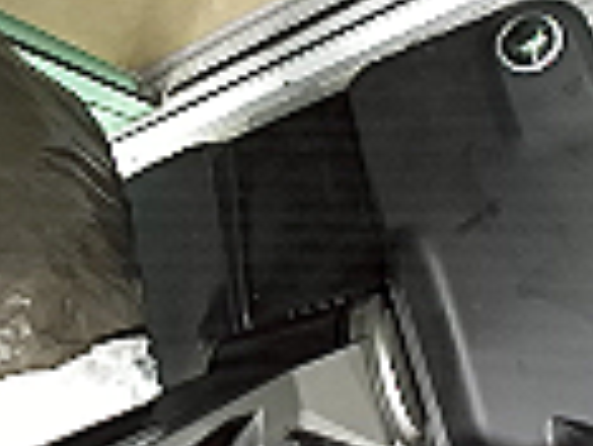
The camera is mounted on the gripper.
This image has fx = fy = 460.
depth of point (x=453, y=17) relative to point (x=565, y=276), how much more
Answer:
Seen from the camera, point (x=453, y=17) lies further off than point (x=565, y=276) by about 31 centimeters.
depth of point (x=296, y=225) relative to point (x=560, y=342), how much more
Answer:
Seen from the camera, point (x=296, y=225) lies further off than point (x=560, y=342) by about 17 centimeters.
depth of point (x=357, y=48) relative to point (x=154, y=220), how much more
Answer:
Seen from the camera, point (x=357, y=48) lies further off than point (x=154, y=220) by about 14 centimeters.
Distance of point (x=149, y=413) from the lens?
Answer:
From where the picture was taken, point (x=149, y=413) is about 27 centimeters away.
If you stretched a string from point (x=453, y=17) straight to point (x=149, y=413), how long would it be?
Answer:
Taking depth into account, point (x=453, y=17) and point (x=149, y=413) are 66 centimeters apart.
Please give distance of point (x=296, y=225) from point (x=154, y=220).
Answer:
Straight-line distance, point (x=296, y=225) to point (x=154, y=220): 19 centimeters.
